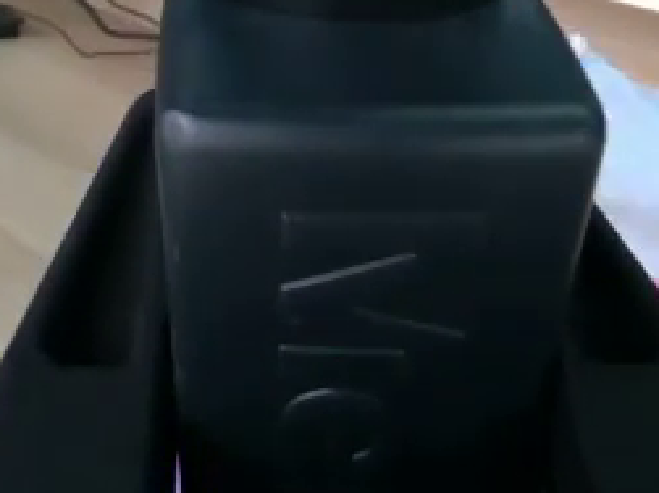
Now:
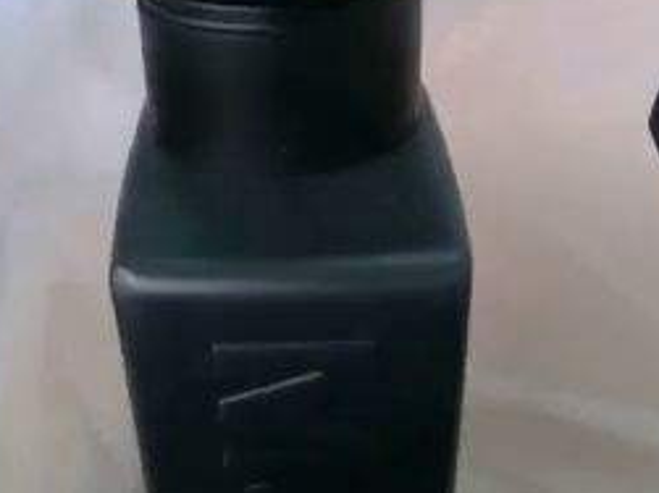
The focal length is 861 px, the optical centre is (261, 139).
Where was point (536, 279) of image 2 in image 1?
hidden
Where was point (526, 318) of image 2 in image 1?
hidden
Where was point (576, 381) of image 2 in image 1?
hidden
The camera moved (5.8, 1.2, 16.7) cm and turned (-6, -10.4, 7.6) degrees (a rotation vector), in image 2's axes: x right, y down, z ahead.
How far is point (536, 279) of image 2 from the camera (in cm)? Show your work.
Match in image 1: hidden, so can't triangulate
Depth by eye ≈ 21.6 cm
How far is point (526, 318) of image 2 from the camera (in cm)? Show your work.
Match in image 1: hidden, so can't triangulate
Depth by eye ≈ 20.8 cm
